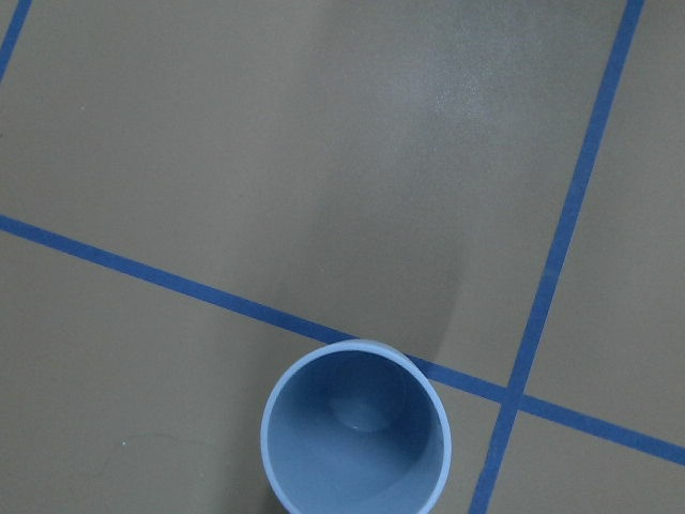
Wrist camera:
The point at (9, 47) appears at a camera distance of 35 cm.
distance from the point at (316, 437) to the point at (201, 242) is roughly 14 cm
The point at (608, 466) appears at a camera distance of 29 cm.
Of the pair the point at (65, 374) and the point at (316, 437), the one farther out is the point at (65, 374).
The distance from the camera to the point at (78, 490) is 32 cm.
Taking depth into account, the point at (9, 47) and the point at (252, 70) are 18 cm apart.
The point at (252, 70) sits 33 cm from the camera.
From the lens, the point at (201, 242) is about 32 cm away.
